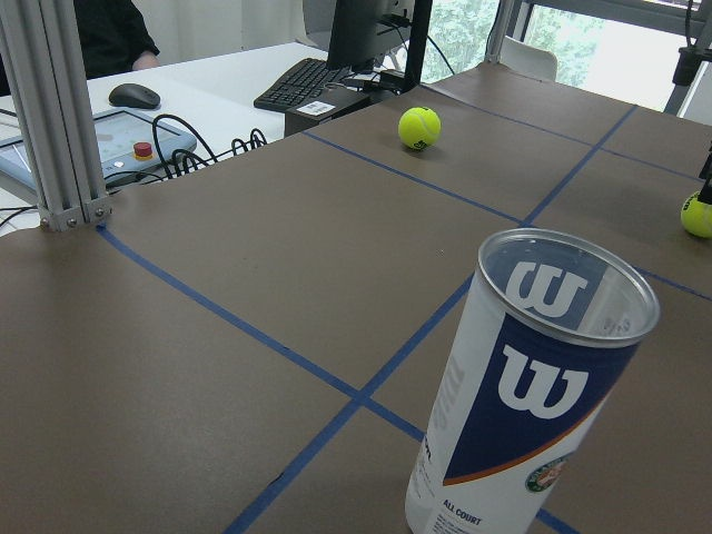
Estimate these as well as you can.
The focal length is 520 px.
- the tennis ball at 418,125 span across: 7cm
